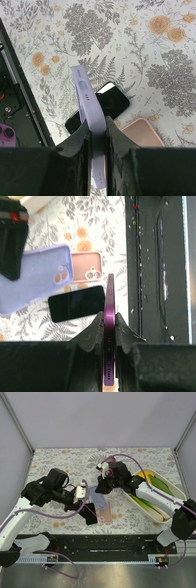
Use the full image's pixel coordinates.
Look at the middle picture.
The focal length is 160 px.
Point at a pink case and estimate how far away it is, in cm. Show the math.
Position in the image: (87, 266)
Edge pixels: (86, 252), (87, 282)
Apparent span = √((87 − 86)² + (282 − 252)²) = 30 px
Real span ≈ 8.0 cm
Distance = focal length × real span ÷ apparent span = 160 × 8.0 ÷ 30 = 42.7 cm
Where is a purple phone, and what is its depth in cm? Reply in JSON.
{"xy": [110, 298], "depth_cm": 12.9}
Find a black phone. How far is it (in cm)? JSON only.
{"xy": [76, 303], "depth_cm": 40.0}
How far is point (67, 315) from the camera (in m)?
0.398
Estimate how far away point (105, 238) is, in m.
0.416
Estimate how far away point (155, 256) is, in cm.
41.5
